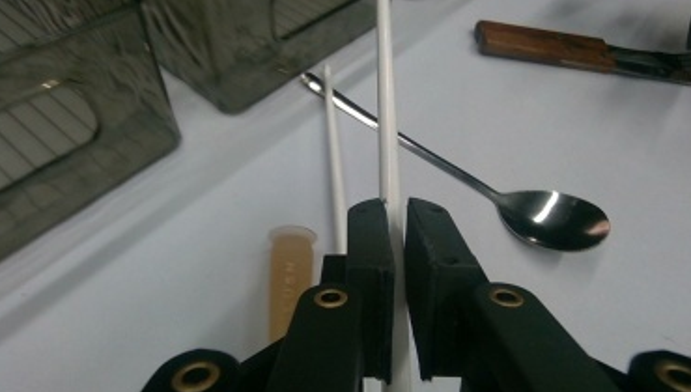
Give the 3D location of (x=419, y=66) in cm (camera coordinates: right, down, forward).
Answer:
(5.0, -8.7, 27.4)

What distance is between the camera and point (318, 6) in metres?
0.231

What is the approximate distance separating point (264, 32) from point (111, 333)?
0.153 meters

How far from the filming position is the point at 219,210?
19.6 cm

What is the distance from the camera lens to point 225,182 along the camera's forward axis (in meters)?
0.205

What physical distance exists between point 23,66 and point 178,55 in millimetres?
95

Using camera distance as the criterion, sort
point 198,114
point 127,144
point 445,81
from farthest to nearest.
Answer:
1. point 445,81
2. point 198,114
3. point 127,144

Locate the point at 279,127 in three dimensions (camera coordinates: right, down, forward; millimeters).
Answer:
(-37, -38, 229)

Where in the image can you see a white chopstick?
[385,96]

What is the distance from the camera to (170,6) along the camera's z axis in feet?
0.635

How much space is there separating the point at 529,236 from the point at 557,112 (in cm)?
11.1

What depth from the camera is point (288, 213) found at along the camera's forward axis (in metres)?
0.198

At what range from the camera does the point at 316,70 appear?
0.851 ft

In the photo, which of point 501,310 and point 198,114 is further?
point 198,114

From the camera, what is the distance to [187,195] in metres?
0.199

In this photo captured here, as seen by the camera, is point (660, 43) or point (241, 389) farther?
point (660, 43)

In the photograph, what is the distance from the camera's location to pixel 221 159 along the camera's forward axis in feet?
0.699
